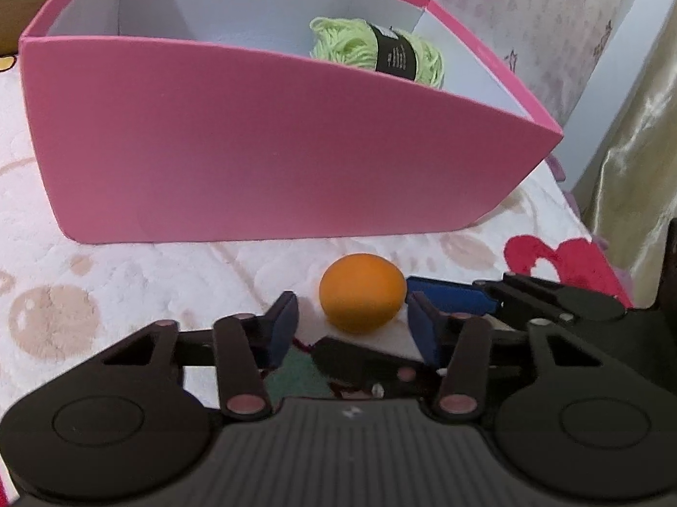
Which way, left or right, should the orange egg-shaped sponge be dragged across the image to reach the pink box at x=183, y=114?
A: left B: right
A: left

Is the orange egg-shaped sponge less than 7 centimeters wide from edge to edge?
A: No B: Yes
B: Yes

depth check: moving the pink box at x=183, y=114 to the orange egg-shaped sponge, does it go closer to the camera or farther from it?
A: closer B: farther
B: farther

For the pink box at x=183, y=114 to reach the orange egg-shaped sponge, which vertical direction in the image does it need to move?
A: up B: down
B: down

